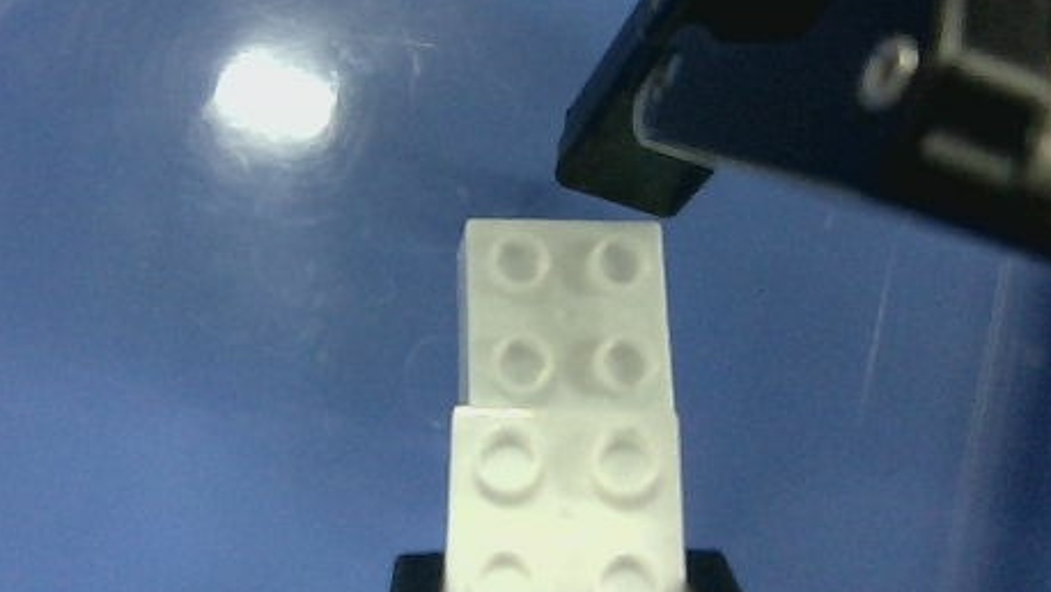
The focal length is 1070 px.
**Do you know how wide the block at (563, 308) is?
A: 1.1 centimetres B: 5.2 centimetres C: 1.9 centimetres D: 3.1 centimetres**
D

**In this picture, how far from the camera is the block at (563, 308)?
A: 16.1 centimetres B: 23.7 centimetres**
A

